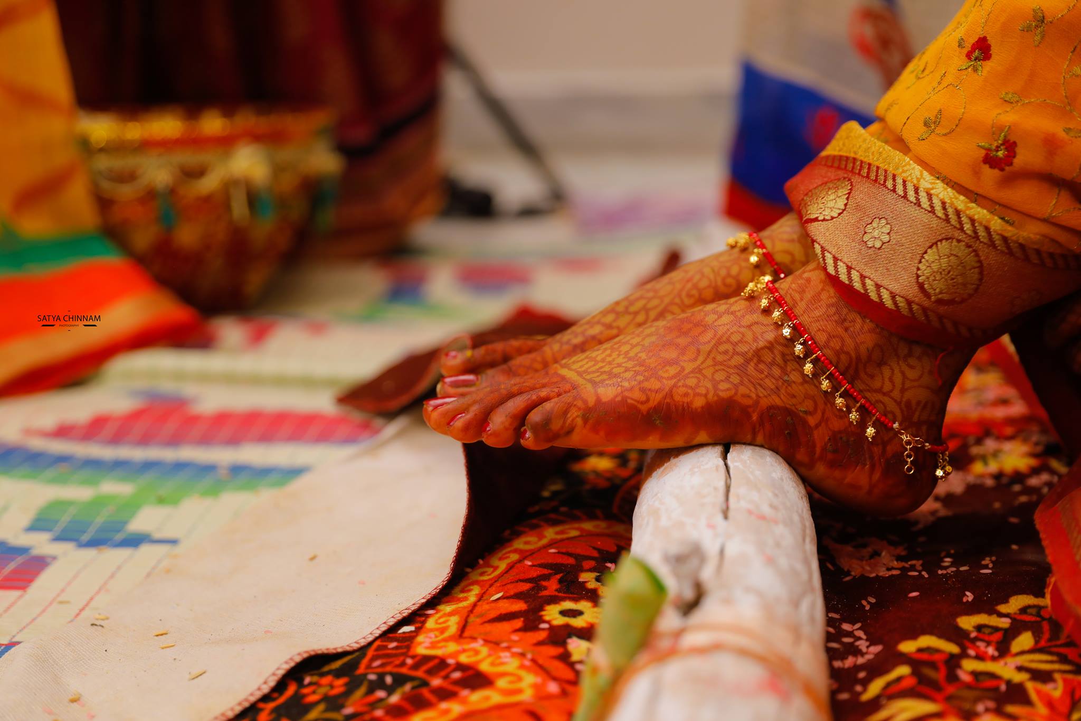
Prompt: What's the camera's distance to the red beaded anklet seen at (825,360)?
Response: 611 millimeters.

